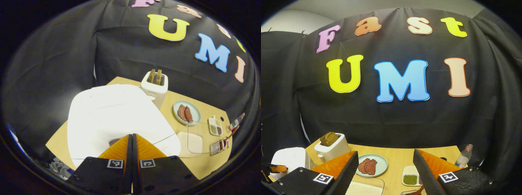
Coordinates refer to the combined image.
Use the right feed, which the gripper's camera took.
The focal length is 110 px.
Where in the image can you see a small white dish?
[410,179]

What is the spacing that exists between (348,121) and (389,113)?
13.48 inches

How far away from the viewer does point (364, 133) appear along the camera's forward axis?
0.78 metres

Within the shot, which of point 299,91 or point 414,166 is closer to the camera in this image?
point 414,166

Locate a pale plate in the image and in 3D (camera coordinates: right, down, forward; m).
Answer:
[381,163], at (-0.051, 0.437, 0.514)

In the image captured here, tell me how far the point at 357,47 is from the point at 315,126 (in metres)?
0.91

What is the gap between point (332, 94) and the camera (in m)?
0.76

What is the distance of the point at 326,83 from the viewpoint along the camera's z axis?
0.74 meters

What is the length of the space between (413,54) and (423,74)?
17.3 centimetres

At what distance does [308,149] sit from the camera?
1.943 feet

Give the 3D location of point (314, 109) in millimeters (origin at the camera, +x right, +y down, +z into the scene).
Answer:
(-704, 111, 793)

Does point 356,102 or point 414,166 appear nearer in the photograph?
point 414,166

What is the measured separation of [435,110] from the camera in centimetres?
67.7

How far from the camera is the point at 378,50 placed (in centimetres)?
71.2

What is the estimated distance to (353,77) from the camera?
748 millimetres

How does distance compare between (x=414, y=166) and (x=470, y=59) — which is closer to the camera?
(x=414, y=166)

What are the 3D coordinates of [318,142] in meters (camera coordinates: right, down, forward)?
(-0.660, 0.446, 0.728)

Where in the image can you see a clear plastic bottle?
[463, 157]

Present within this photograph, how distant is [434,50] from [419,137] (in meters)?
0.71

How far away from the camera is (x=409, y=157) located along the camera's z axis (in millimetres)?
563

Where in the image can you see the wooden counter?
(394,158)
